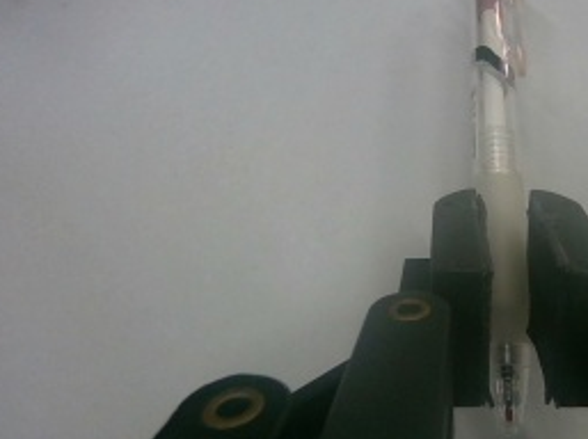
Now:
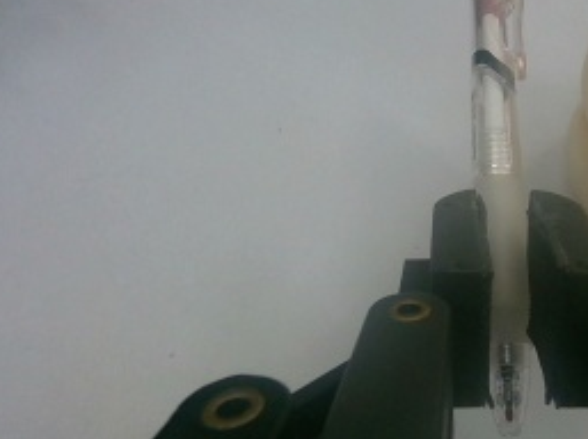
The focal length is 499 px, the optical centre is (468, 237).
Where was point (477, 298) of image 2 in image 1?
on the gripper
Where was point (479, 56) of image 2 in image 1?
moved
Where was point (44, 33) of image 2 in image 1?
out of view
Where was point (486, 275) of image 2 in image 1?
on the gripper
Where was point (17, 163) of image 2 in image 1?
[313, 37]
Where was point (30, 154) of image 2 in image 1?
[327, 28]
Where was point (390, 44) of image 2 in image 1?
out of view
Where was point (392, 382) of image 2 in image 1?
on the gripper
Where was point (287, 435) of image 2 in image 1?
on the gripper
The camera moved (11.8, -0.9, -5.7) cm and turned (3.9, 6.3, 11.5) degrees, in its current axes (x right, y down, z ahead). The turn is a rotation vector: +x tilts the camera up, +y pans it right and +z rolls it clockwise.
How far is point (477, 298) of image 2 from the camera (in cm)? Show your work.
Same point in image 1: it moves with the camera, so can't triangulate
Depth by eye ~ 8.0 cm
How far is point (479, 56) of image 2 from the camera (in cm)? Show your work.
Same point in image 1: it moved, so can't triangulate
Depth by eye ~ 12.8 cm
